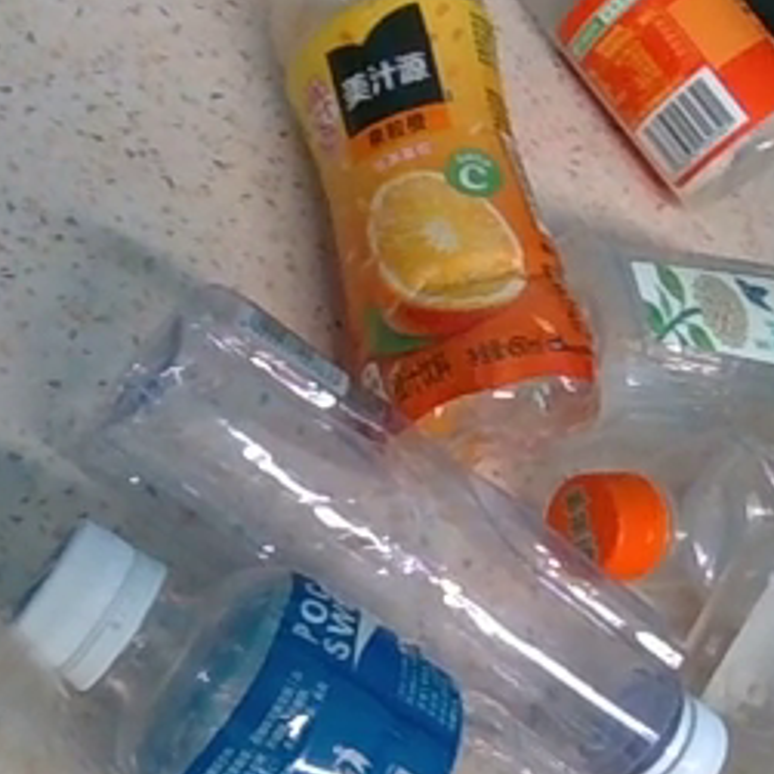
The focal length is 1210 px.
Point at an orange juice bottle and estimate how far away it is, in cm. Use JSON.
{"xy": [467, 328], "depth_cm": 30.4}
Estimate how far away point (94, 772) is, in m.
0.235
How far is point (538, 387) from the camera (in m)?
0.305
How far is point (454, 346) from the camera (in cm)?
30.4
